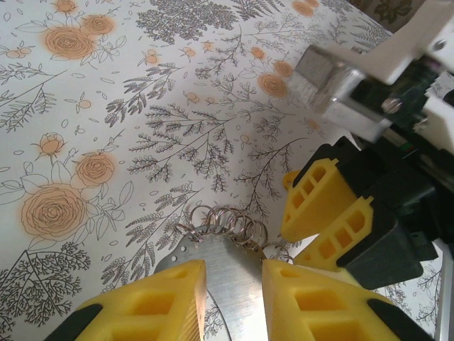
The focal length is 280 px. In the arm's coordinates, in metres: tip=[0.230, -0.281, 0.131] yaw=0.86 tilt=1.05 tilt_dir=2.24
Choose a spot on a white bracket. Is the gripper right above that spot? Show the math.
White bracket: pixel (401, 53)
Spot straight below the gripper: (181, 309)
Error right in the picture ≈ 0.050 m
Error up in the picture ≈ 0.071 m
Picture right, in the arm's axes = (cos(yaw), sin(yaw)) = (cos(0.86), sin(0.86)) = (0.652, 0.758)
Picture up, in the arm's axes = (-sin(yaw), cos(yaw)) = (-0.758, 0.652)
Move = error right × picture right + error up × picture up = 0.050 × (0.652, 0.758) + 0.071 × (-0.758, 0.652) = (-0.021, 0.084) m
Target = tip + move = (0.230, -0.281) + (-0.021, 0.084) = (0.209, -0.197) m
Length of the move = √((-0.021)² + 0.084²) = 0.087 m
Lined up (within 0.02 m)? 0.087 ≥ 0.02, so no
